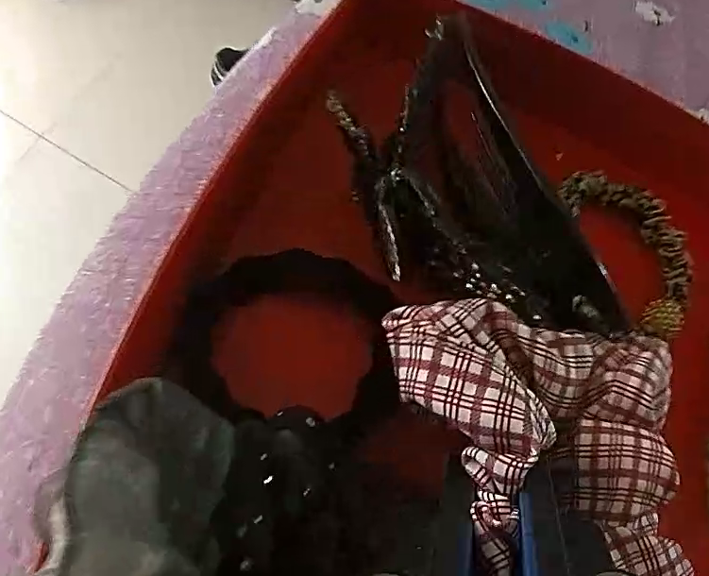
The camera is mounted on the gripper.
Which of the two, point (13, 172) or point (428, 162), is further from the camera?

Point (13, 172)

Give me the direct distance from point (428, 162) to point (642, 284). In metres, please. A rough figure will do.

0.08 m

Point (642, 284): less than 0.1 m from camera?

No

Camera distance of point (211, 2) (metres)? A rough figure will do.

1.28 m

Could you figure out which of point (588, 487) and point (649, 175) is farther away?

Point (649, 175)

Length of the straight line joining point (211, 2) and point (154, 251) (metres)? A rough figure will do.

1.35 m

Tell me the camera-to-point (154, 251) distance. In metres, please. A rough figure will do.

0.17 m

